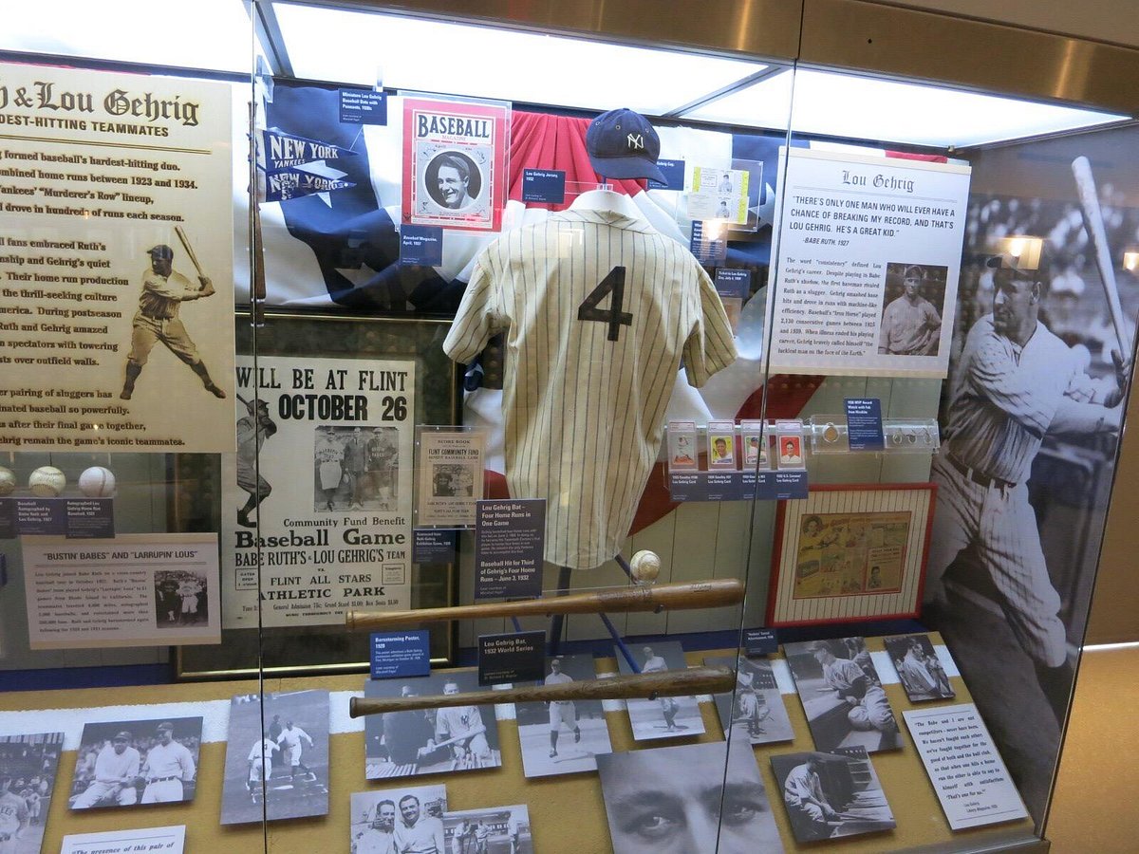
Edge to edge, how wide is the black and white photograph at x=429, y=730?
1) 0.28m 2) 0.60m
1
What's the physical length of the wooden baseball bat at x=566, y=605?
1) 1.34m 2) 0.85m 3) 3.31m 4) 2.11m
2
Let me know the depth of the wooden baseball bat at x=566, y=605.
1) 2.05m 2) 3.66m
1
